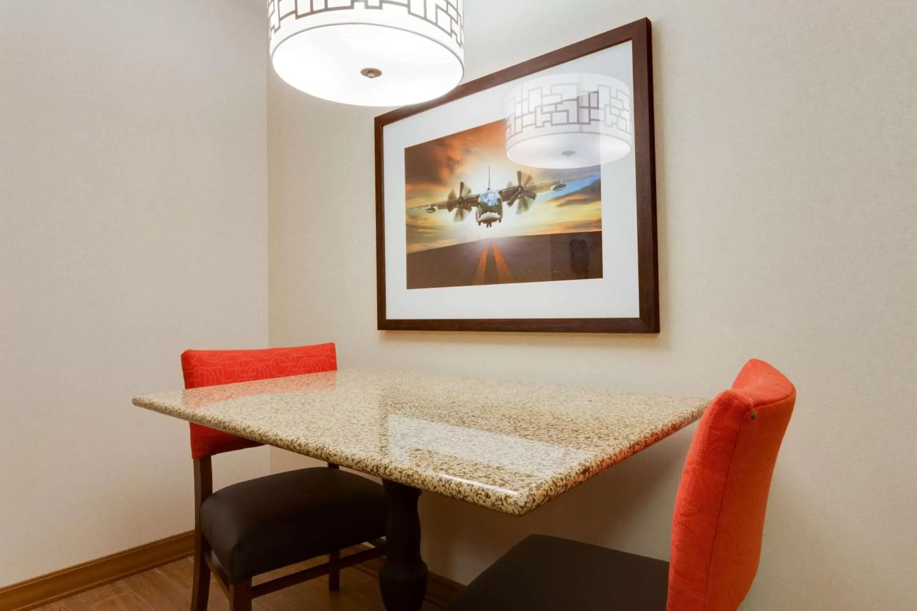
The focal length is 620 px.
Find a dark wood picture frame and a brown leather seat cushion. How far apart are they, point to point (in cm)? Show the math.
Dark wood picture frame: pixel (642, 192), depth ≈ 154.6 cm
Brown leather seat cushion: pixel (291, 518), depth ≈ 151.3 cm
Offset in the image plane ≈ 117.5 cm
Depth offset = 154.6 - 151.3 = 3.3 cm
Distance = √(offset in the image plane² + depth offset²) = √(117.5² + 3.3²) = 117.5 cm
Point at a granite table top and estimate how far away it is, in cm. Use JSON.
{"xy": [440, 429], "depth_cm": 110.0}
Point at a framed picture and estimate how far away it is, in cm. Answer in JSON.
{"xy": [524, 198], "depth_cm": 177.3}
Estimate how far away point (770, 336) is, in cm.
140.0
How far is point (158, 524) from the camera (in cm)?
231.2
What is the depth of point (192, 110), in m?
2.491
